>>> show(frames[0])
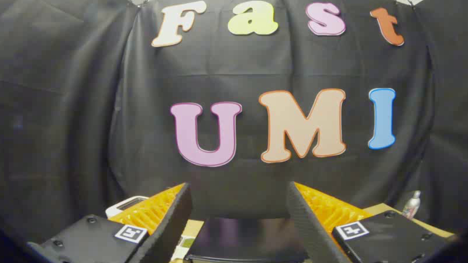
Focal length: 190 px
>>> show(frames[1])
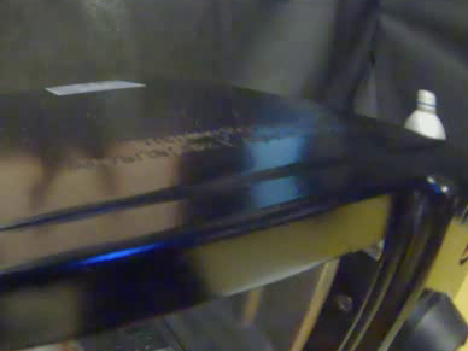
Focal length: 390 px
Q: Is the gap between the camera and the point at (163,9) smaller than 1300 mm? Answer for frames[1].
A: Yes
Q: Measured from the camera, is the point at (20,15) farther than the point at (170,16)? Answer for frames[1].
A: No
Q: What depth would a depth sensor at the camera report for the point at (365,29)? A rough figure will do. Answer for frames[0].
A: The distance from the camera to the point at (365,29) is 628 mm.
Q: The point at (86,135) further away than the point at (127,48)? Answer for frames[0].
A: No
